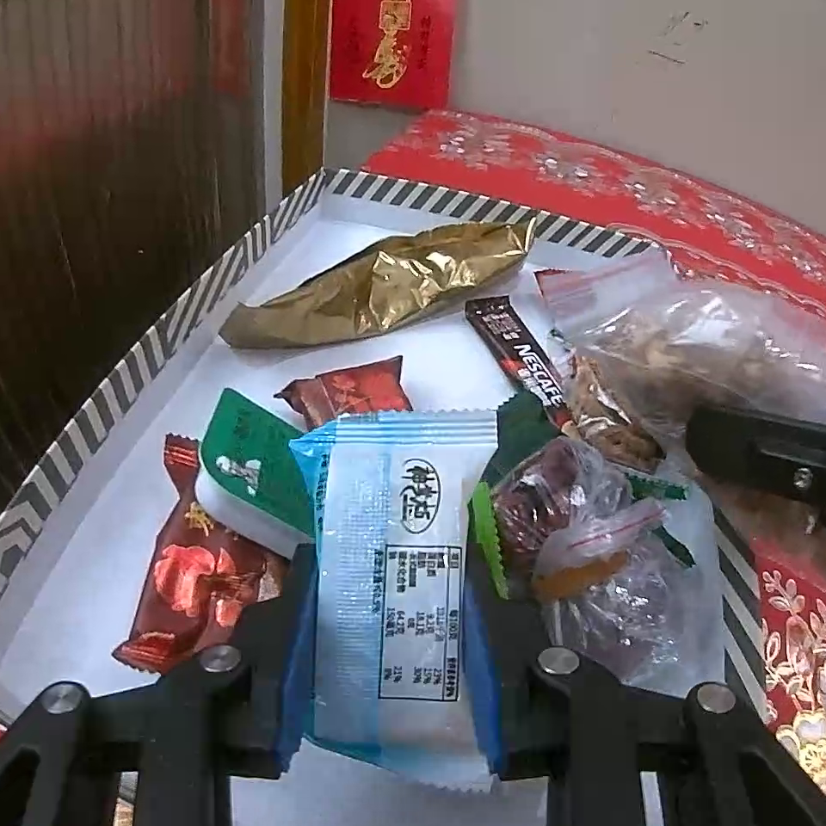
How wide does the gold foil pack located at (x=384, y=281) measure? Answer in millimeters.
I'd say 42 mm.
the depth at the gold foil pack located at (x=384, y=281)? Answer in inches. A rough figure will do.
Estimated at 9 in.
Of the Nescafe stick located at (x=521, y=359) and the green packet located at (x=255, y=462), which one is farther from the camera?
The Nescafe stick, I'd say.
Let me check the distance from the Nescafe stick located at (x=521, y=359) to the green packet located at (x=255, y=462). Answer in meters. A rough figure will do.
Estimated: 0.14 m.
